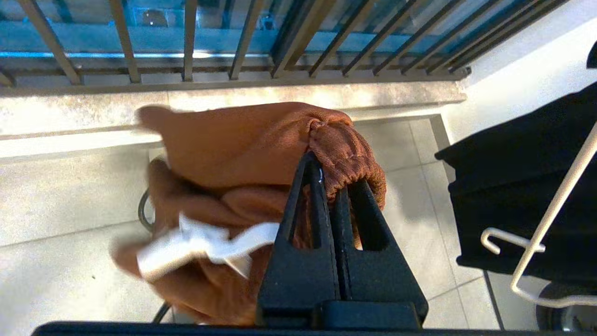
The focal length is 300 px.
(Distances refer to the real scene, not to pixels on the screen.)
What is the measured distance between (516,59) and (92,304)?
1.692 meters

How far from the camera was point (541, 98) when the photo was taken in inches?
41.58

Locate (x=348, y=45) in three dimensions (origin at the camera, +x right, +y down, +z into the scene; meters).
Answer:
(0.168, -0.397, 0.958)

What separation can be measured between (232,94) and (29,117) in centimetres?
52.0

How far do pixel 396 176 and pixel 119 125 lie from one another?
111.9 centimetres

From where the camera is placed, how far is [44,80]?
2.461 ft

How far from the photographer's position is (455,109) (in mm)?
1375

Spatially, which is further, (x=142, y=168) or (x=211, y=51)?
(x=142, y=168)

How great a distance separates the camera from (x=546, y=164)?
0.625m

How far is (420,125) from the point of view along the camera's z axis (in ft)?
4.907

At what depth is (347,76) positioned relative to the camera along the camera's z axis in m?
1.055

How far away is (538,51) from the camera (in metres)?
1.038

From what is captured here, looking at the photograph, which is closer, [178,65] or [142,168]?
[178,65]

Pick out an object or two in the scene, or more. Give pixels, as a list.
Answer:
- gathered waistband (345,158)

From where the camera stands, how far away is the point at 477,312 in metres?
1.483

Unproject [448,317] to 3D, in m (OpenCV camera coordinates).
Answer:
(0.722, 0.692, 1.411)

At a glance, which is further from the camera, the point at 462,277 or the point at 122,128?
the point at 462,277

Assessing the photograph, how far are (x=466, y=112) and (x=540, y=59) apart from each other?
33.2cm
